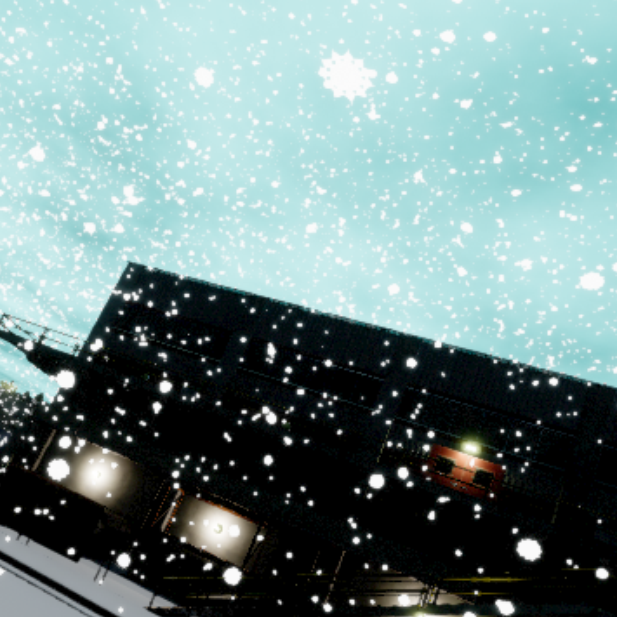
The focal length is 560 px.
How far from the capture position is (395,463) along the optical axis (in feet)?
80.4

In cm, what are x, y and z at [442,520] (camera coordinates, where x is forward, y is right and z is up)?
(2306, 546, -893)

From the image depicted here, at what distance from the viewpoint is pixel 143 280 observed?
3136cm

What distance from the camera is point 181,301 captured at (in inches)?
1193

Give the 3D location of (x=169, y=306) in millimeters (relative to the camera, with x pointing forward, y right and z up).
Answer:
(30228, -7783, -30)

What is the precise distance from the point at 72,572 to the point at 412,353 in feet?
58.0

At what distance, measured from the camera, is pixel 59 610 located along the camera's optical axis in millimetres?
11026

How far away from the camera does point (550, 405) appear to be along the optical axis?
2510 centimetres

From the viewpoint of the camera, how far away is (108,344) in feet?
96.7

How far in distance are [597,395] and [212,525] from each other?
17.3m

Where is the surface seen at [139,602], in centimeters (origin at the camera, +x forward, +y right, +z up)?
(1624, -544, -952)

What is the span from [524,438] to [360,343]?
8.25 m

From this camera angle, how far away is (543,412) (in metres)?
25.0

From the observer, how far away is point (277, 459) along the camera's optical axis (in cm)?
2369
